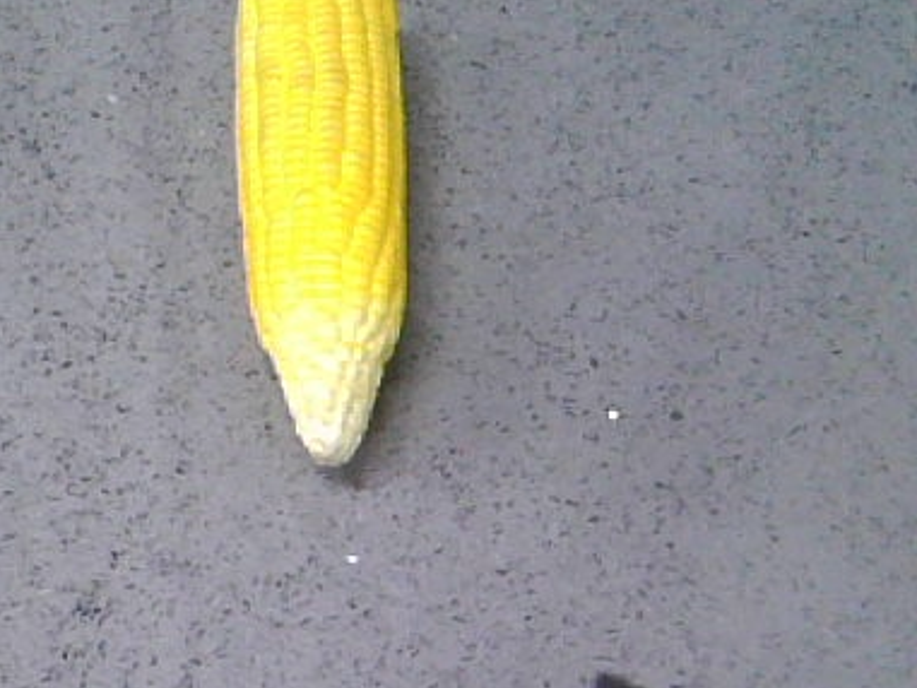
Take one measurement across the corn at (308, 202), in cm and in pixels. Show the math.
Physical size ~ 4.5 cm
Edges: (241, 202), (405, 202)
Size in the image = 405 - 241 = 164 px
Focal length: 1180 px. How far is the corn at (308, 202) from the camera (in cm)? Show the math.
Depth = focal length * physical size / size in the image = 1180 * 4.5 / 164 = 32.4 cm
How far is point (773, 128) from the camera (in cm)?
39.8
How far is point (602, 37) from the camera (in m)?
0.419
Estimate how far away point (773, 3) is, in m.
0.434
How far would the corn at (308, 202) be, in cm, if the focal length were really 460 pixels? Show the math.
Depth = focal length * physical size / size in the image = 460 * 4.5 / 164 = 12.6 cm
